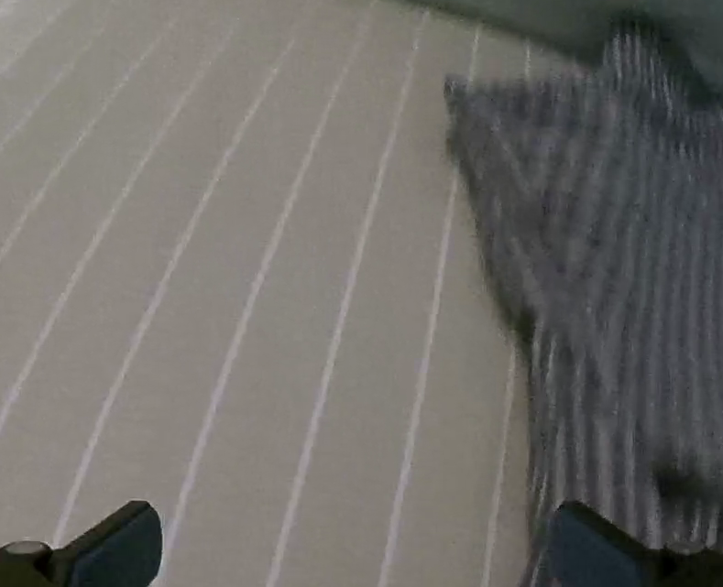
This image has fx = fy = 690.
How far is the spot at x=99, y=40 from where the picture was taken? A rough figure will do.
15 inches.
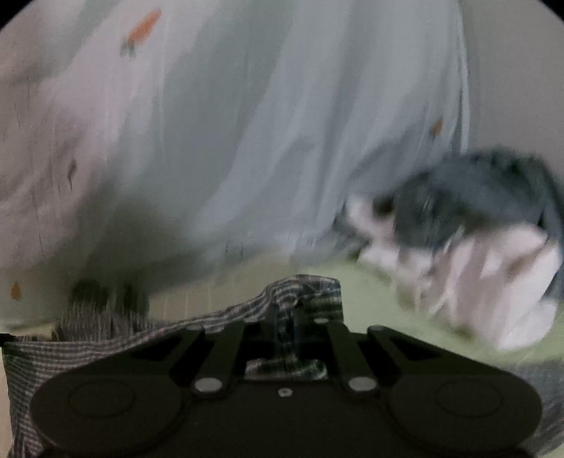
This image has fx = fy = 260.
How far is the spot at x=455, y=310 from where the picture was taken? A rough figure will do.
9 inches.
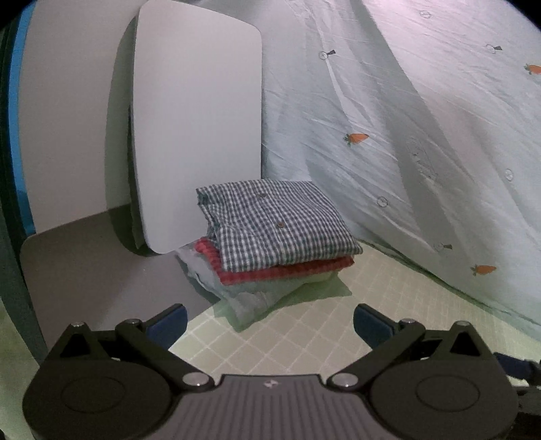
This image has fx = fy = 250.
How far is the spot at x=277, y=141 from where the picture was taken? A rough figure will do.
24 inches.
